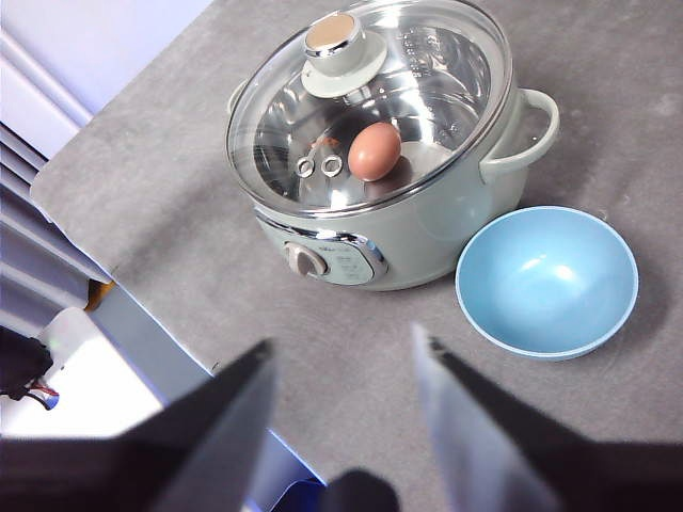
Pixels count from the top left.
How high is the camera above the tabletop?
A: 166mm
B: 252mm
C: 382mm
C
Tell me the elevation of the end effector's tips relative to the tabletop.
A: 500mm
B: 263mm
B
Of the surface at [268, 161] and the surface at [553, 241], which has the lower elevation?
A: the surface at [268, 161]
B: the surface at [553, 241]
B
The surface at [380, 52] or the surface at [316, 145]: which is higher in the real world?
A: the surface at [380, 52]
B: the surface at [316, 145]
A
